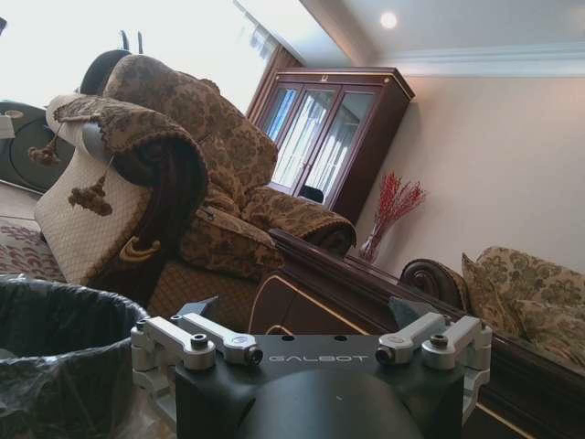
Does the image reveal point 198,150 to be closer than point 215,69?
Yes

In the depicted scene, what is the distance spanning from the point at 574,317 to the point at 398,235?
1.385m

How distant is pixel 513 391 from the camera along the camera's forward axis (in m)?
0.500

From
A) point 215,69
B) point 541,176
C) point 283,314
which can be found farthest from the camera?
point 215,69

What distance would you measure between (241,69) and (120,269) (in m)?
3.345

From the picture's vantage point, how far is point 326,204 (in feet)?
9.811

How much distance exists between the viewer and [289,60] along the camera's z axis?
419.6 cm

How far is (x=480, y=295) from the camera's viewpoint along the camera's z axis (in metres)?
1.745

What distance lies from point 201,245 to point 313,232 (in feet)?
1.873

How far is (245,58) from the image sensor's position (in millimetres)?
3872

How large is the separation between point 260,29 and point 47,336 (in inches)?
161.49

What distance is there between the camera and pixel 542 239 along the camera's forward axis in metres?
2.312

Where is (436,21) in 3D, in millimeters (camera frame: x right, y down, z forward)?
(1208, -1630, 2884)

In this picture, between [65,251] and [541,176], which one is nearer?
[65,251]

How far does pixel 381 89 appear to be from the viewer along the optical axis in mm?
3014

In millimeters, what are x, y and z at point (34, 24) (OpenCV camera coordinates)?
(-1923, -1499, 2695)

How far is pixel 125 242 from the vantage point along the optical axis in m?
1.062

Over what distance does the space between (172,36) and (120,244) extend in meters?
2.980

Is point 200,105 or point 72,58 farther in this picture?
point 72,58

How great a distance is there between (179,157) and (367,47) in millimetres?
3269

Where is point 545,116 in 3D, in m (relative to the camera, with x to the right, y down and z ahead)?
(1.837, -0.752, 2.529)

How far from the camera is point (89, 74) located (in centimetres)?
157.2

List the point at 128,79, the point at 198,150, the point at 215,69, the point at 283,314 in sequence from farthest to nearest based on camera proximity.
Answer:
1. the point at 215,69
2. the point at 128,79
3. the point at 198,150
4. the point at 283,314
